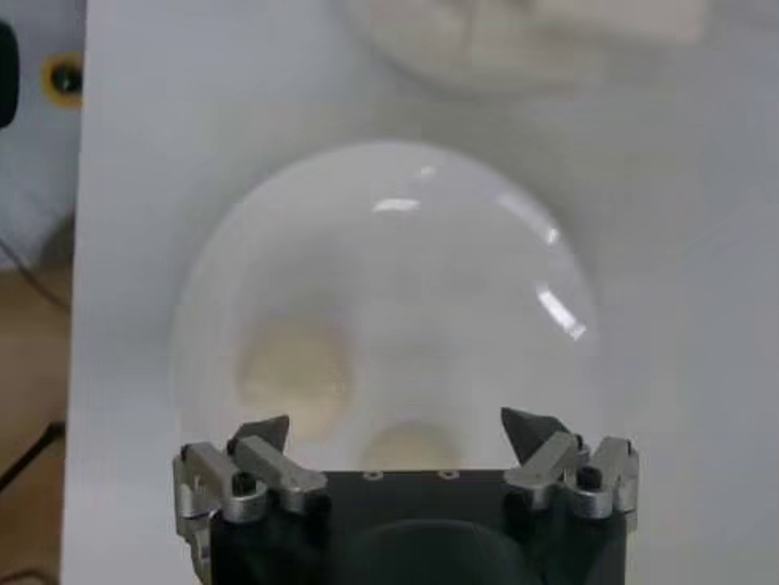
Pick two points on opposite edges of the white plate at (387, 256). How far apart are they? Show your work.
Actual span ≈ 30.6 cm
Edge pixels: (181, 308), (591, 303)
Span in pixels = √((591 - 181)² + (308 - 303)²) = 410 px
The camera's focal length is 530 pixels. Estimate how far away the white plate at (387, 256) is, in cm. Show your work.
Distance from the camera = focal length × actual span / span in pixels = 530 × 30.6 / 410 = 39.6 cm
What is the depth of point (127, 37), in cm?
36.5
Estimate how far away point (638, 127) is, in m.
0.431
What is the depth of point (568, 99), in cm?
42.1
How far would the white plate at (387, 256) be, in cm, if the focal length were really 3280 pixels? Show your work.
Distance from the camera = focal length × actual span / span in pixels = 3280 × 30.6 / 410 = 244.8 cm
